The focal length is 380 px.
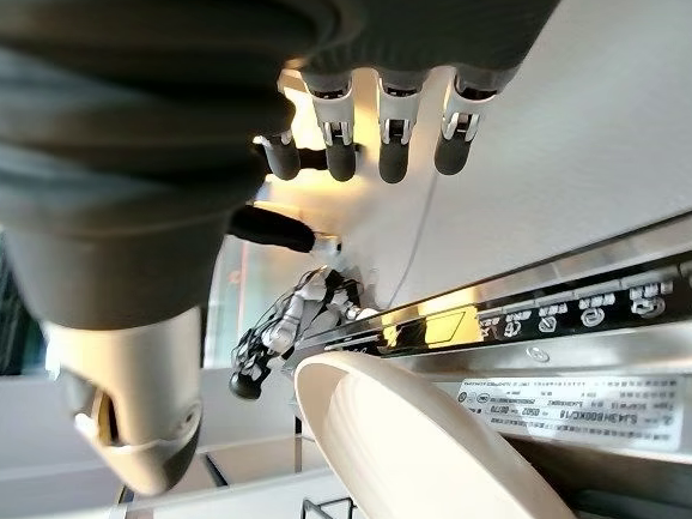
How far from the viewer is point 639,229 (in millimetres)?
179

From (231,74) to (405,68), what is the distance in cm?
4.1

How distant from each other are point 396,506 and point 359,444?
50 millimetres

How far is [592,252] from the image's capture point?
0.196m

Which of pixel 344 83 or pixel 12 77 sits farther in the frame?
pixel 344 83

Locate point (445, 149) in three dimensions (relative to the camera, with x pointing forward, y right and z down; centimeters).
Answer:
(14.5, 3.8, -4.2)

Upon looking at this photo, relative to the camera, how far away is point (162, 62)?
4.3 centimetres

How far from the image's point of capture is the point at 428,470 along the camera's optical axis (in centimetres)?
25.2

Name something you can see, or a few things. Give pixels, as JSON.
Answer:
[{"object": "plate", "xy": [420, 446]}]

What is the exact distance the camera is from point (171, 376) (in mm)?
68

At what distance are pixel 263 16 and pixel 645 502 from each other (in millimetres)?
229

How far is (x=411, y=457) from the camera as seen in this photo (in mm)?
262

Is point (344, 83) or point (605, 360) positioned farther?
point (605, 360)

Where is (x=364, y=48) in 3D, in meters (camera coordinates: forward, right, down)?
(0.069, 0.003, -0.037)

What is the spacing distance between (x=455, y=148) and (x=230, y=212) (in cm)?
10.6

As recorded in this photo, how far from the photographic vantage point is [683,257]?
0.160 meters

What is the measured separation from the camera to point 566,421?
19.4 cm
